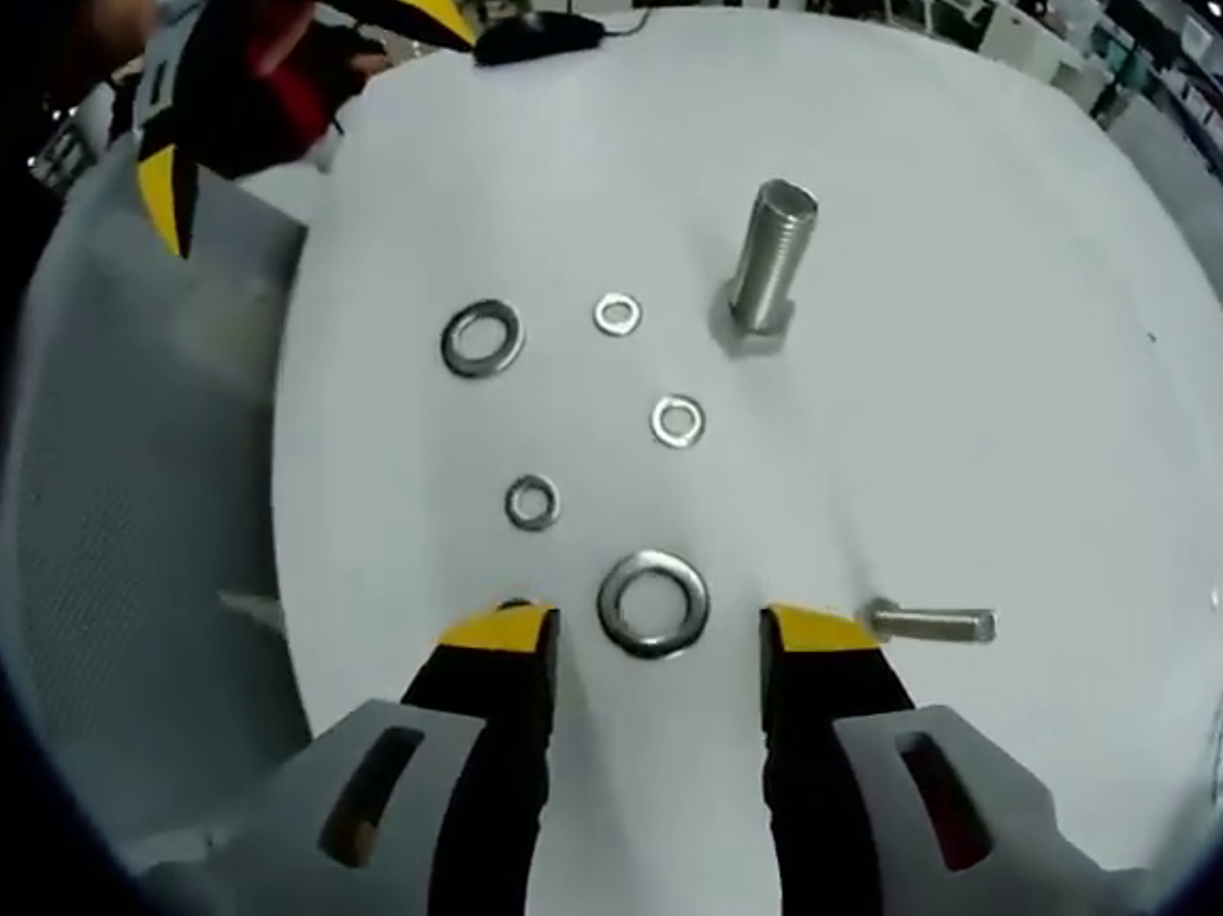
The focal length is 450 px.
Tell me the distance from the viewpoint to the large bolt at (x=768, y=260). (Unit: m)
0.127 metres
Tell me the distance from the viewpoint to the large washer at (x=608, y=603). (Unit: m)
0.135 metres
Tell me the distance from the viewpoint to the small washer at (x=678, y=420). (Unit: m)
0.158 metres
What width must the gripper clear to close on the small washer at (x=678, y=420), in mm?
19 millimetres
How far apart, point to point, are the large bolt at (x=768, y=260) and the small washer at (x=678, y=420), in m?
0.063 metres
